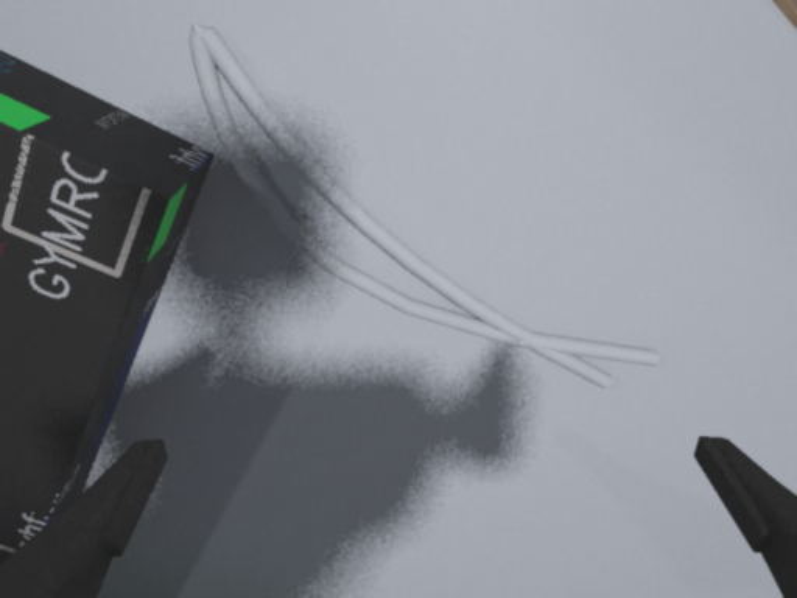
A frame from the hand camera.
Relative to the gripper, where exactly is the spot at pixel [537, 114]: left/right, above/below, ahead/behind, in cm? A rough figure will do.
The fingertips need to go 3 cm right, 3 cm up and 9 cm forward.

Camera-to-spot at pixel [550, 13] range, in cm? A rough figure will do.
Close to 15 cm.

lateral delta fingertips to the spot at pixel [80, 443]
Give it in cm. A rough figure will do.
9 cm left, more or less.

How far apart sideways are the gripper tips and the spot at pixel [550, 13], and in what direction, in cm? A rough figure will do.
For the spot at pixel [550, 13]: 3 cm right.

